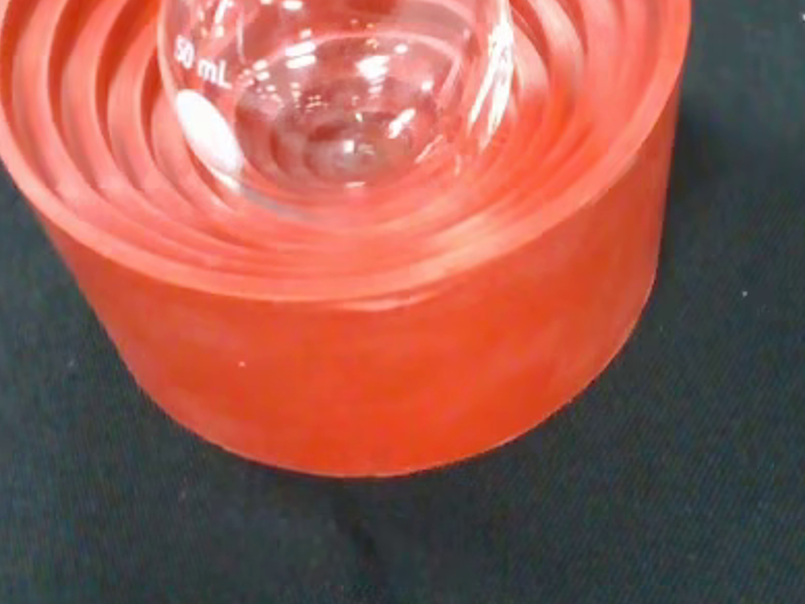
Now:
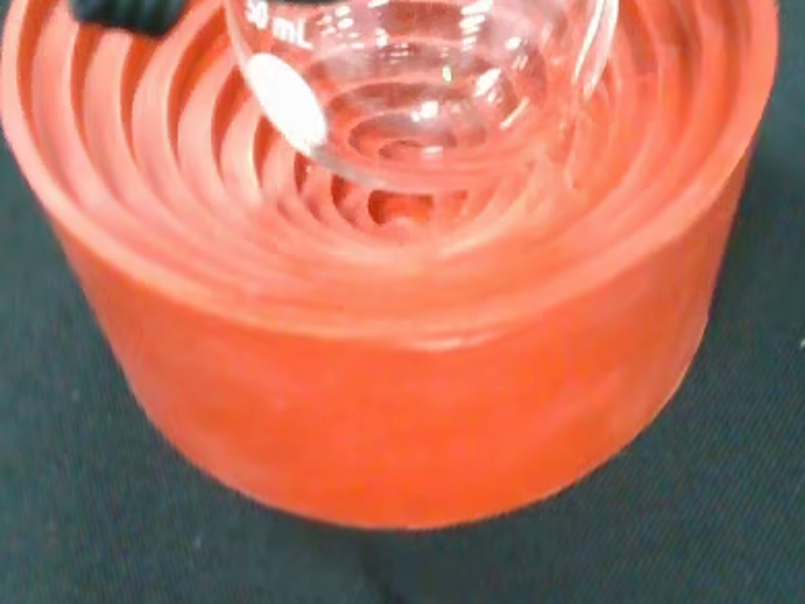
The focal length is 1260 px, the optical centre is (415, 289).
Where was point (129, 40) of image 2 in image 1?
[101, 42]
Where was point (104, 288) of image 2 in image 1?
[84, 267]
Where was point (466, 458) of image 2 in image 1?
[420, 407]
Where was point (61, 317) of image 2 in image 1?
[56, 294]
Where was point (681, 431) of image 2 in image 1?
[629, 379]
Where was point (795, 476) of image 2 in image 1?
[734, 417]
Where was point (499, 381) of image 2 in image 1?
[441, 334]
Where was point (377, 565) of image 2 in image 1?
[348, 510]
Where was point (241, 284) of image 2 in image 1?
[202, 253]
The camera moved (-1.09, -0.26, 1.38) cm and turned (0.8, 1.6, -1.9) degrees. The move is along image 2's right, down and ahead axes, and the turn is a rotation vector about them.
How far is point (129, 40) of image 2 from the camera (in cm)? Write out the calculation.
Same point in image 1: (101, 42)
Lens distortion: small
With the camera's turn undone = (101, 42) rotated by (-0.8, -1.6, 1.9) degrees = (72, 48)
Disparity in x = 72 - 129 = -57 px
Pixels from centre = 72 - 415 = -343 px
Depth = (focal length * move right - pixels from centre * move ahead) / disparity = (1260 * (-1.09) - (-343) * 1.38) / (-57) = (-1373.4 - (-473.34)) / (-57) = -900.06 / (-57) = 15.8 cm
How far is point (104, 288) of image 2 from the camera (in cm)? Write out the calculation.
Same point in image 1: (84, 267)
Lens distortion: small
With the camera's turn undone = (84, 267) rotated by (-0.8, -1.6, 1.9) degrees = (47, 273)
Disparity in x = 47 - 104 = -57 px
Pixels from centre = 47 - 415 = -368 px
Depth = (focal length * move right - pixels from centre * move ahead) / disparity = (1260 * (-1.09) - (-368) * 1.38) / (-57) = (-1373.4 - (-507.84)) / (-57) = -865.56 / (-57) = 15.2 cm
